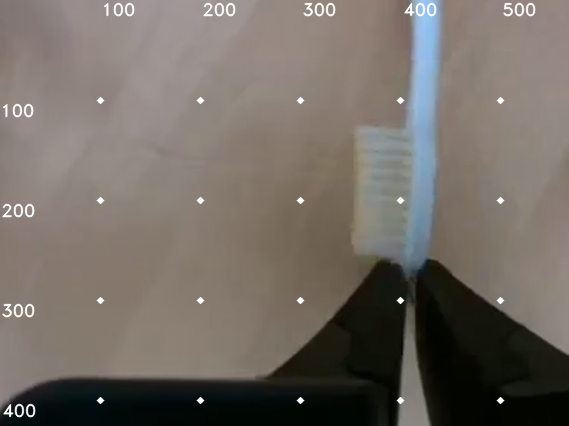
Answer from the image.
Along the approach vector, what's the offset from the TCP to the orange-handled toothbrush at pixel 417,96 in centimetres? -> Roughly 1.4 cm.
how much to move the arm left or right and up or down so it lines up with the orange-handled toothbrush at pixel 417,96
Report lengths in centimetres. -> Move 0.3 cm to the right and 3.8 cm up to align with the orange-handled toothbrush at pixel 417,96.
